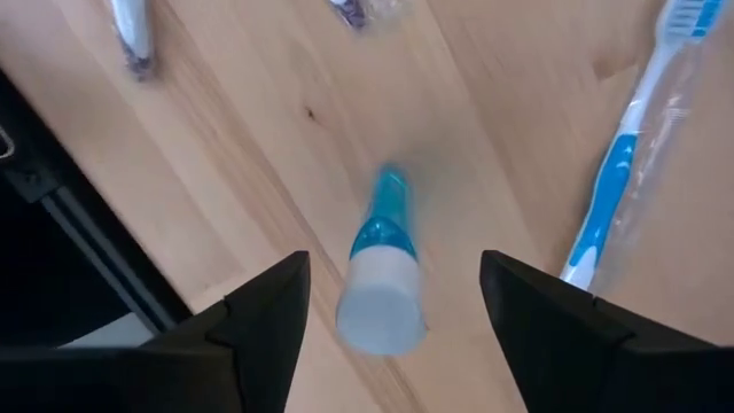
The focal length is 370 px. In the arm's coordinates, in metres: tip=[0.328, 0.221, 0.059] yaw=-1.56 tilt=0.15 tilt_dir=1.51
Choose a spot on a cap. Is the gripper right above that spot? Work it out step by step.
Cap: pixel (382, 310)
Where the gripper would land: (401, 267)
Error right in the image ≈ -0.003 m
Error up in the image ≈ -0.001 m
Image right, in the arm's axes = (cos(yaw), sin(yaw)) = (cos(-1.56), sin(-1.56)) = (0.011, -1.000)
Image up, in the arm's axes = (-sin(yaw), cos(yaw)) = (1.000, 0.011)
Move = error right · image right + error up · image up = -0.003 · (0.011, -1.000) + (-0.001) · (1.000, 0.011) = (-0.001, 0.003) m
Goal = tip + move = (0.328, 0.221) + (-0.001, 0.003) = (0.327, 0.224) m
Length of the move = √((-0.001)² + 0.003²) = 0.003 m
Lined up (within 0.02 m)? 0.003 < 0.02, so yes
